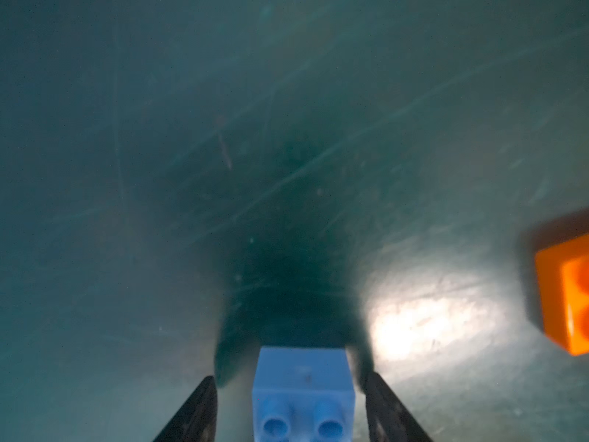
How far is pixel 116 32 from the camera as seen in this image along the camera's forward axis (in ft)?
0.22

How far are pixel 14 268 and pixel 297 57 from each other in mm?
115

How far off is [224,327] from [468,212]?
0.09 metres

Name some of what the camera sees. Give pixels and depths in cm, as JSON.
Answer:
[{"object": "small light-blue brick", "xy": [302, 390], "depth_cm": 6.9}]

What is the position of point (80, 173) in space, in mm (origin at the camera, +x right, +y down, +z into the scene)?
(-66, -13, 76)

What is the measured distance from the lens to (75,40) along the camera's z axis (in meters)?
0.07

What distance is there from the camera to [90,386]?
9.6 cm

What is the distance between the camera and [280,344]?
8.8cm

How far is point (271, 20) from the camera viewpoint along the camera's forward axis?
0.217 feet

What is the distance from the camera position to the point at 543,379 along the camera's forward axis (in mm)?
87

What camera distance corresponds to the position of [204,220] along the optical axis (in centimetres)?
7.8

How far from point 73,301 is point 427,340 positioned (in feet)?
0.42

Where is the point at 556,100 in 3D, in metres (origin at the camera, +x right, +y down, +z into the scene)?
(0.067, -0.029, 0.068)

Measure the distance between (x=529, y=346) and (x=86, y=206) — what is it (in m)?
0.15

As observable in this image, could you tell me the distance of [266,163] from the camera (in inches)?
2.91
